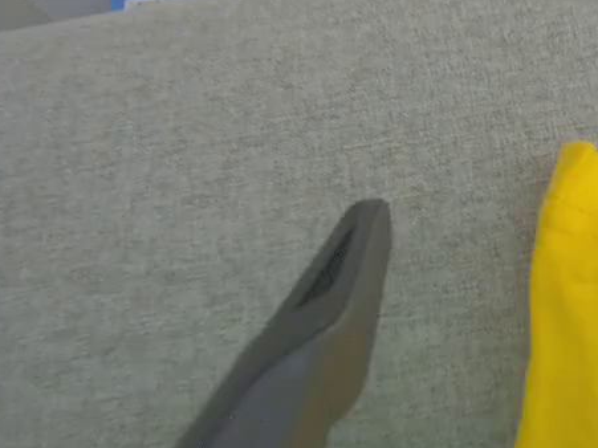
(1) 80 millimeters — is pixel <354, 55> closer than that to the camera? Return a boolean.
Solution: False
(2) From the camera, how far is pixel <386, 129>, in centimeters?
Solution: 17.2 centimeters.
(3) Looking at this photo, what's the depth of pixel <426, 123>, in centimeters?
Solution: 16.8 centimeters.
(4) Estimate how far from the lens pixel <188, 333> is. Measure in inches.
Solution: 6.6 inches.
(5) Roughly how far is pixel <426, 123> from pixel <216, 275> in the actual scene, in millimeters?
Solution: 64 millimeters.
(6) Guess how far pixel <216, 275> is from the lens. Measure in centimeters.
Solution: 17.2 centimeters.
